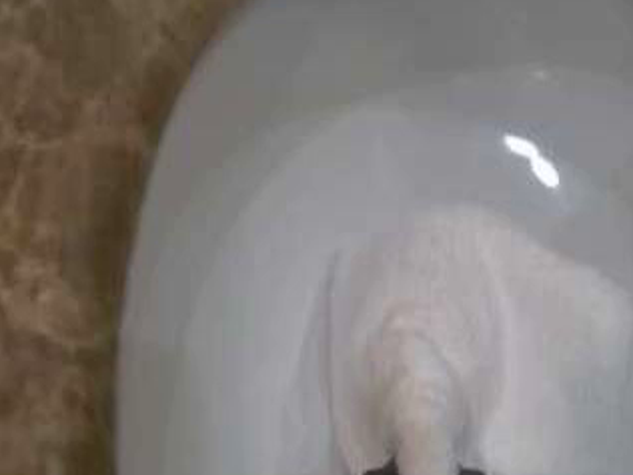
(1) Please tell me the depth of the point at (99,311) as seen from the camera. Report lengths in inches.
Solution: Looks like 5.6 inches.
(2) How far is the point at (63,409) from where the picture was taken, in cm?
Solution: Its depth is about 12.9 centimeters.
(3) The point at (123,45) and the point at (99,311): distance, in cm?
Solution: Around 5.5 centimeters.
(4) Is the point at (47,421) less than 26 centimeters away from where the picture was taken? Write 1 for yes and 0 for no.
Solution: 1
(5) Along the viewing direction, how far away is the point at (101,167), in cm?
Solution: 15.6 centimeters.
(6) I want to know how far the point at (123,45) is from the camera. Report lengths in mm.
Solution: Roughly 169 millimeters.
